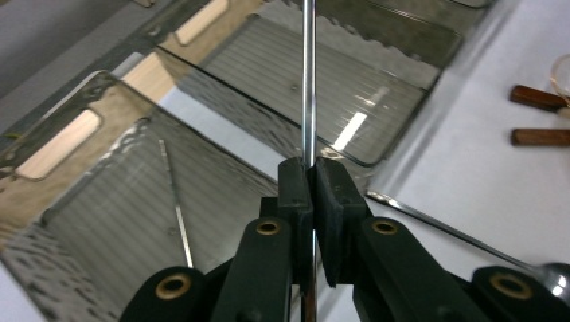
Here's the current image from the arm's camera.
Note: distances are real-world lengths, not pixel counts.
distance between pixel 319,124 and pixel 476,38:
22 cm.
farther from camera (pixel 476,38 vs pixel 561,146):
Pixel 476,38.
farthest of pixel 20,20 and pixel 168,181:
Pixel 20,20.
